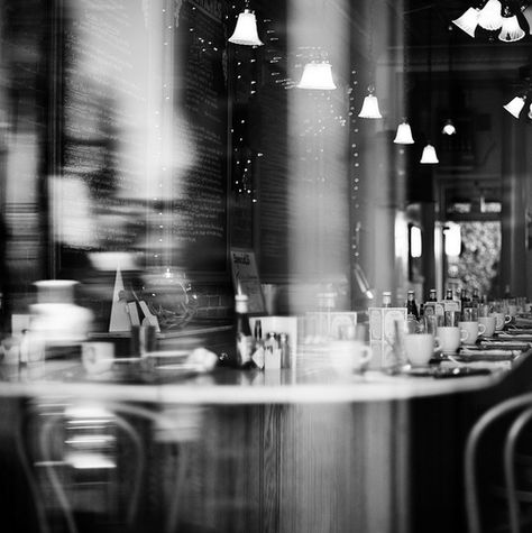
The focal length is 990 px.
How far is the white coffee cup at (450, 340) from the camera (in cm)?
316.0
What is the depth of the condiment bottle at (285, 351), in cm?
252.1
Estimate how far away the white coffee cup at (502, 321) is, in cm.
528.1
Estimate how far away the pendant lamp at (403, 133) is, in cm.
812.5
